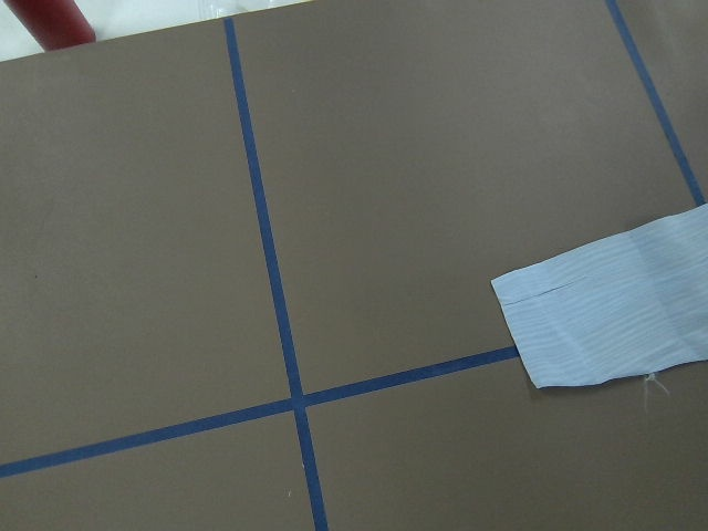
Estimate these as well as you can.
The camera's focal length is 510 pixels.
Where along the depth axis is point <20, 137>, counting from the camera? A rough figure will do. The depth is 51 cm.
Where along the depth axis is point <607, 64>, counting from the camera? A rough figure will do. The depth is 52 cm.
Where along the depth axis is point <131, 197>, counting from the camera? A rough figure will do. The depth is 49 cm.
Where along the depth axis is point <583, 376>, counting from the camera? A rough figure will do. The depth is 43 cm.
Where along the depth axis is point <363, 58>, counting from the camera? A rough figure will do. The depth is 53 cm.
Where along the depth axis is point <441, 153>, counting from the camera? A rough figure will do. The depth is 50 cm.
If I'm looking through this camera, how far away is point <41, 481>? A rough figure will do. Depth: 42 cm.
